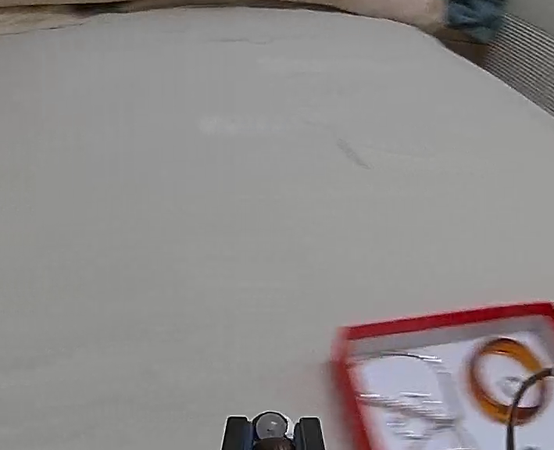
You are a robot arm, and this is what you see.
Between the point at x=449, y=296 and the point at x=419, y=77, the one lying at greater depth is the point at x=419, y=77.
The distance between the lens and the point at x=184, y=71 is 80.2 cm.
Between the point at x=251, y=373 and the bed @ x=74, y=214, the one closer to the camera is the point at x=251, y=373.
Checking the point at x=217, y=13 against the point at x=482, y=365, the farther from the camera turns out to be the point at x=217, y=13.
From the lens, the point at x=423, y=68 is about 96.3 cm away.
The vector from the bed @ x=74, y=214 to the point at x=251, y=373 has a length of 26.1 cm.
